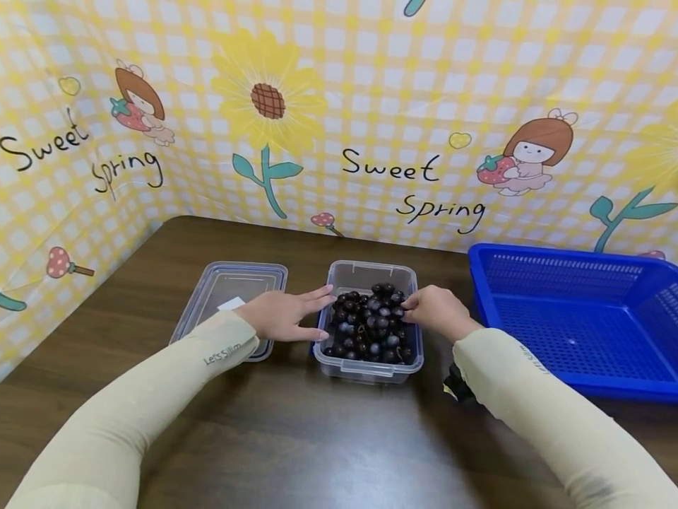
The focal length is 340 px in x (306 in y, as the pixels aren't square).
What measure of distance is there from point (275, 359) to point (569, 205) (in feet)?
1.843

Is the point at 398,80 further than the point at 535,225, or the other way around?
the point at 535,225

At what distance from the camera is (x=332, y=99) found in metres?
0.483

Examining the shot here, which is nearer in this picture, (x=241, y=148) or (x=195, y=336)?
(x=195, y=336)

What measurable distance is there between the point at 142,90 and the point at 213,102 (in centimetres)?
10.9

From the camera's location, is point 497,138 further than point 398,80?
Yes

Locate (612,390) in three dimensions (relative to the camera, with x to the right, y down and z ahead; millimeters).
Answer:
(313, 172, 390)

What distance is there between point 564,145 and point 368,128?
29.0cm

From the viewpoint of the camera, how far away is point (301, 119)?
52.3 cm

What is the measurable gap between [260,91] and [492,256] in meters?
0.472

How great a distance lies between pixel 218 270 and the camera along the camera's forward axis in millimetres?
619

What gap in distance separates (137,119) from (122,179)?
12.8 centimetres

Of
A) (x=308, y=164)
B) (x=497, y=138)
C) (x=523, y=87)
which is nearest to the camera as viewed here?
(x=523, y=87)

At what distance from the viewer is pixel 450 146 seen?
51.7 centimetres

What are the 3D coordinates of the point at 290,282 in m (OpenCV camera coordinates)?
(-0.088, 0.057, 0.630)

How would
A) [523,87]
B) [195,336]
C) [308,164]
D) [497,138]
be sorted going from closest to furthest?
[195,336] < [523,87] < [497,138] < [308,164]

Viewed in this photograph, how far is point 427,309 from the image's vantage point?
426 millimetres

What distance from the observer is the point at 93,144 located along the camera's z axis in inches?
22.94

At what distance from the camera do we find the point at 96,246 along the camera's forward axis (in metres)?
0.598

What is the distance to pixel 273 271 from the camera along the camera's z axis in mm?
636

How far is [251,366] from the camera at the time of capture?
19.39 inches

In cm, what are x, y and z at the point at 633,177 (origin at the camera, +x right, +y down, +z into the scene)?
(45.3, -13.2, 52.5)

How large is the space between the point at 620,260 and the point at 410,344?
1.434ft
